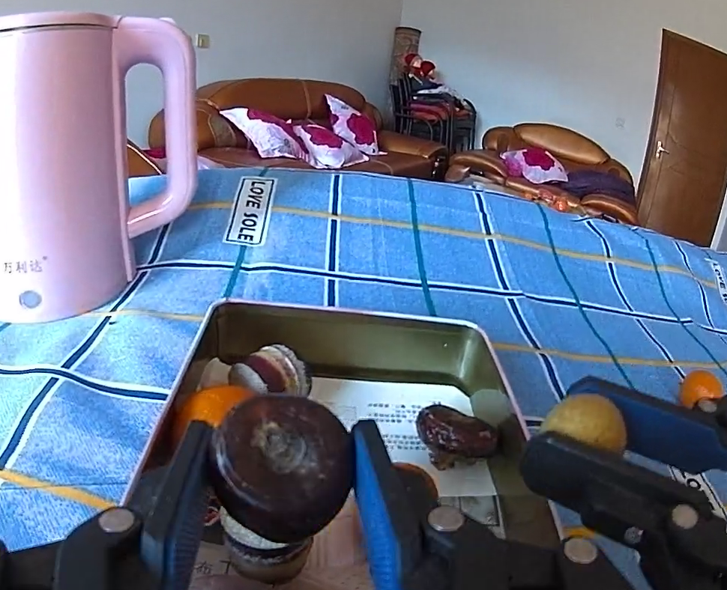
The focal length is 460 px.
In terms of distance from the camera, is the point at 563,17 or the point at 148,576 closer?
the point at 148,576

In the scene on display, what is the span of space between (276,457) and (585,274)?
0.434 m

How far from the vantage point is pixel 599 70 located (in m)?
3.417

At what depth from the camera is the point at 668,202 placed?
3.509 m

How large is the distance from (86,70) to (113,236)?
12.4 centimetres

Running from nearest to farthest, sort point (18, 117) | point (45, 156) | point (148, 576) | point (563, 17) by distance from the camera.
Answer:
point (148, 576)
point (18, 117)
point (45, 156)
point (563, 17)

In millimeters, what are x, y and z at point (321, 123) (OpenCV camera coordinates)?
(-255, -1164, 2945)

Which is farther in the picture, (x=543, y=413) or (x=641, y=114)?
(x=641, y=114)

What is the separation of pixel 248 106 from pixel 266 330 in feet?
8.385

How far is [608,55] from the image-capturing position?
3.328m

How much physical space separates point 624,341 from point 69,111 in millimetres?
468

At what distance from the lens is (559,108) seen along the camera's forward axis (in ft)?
12.151

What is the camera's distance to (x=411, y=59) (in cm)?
383.8

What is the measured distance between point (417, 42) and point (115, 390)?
472.8cm

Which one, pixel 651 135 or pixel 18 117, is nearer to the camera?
pixel 18 117

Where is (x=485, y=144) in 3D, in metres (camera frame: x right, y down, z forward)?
(1.095, -1.298, 3.768)

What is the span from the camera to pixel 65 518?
0.140 m

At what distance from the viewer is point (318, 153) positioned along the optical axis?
2.454 m

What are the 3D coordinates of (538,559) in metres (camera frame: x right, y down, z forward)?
(0.035, 0.048, 0.071)

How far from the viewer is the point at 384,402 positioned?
25.1 cm

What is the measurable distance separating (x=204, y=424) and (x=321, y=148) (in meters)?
2.530

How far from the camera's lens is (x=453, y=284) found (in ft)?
1.274

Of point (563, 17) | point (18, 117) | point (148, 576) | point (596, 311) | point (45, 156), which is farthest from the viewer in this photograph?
point (563, 17)
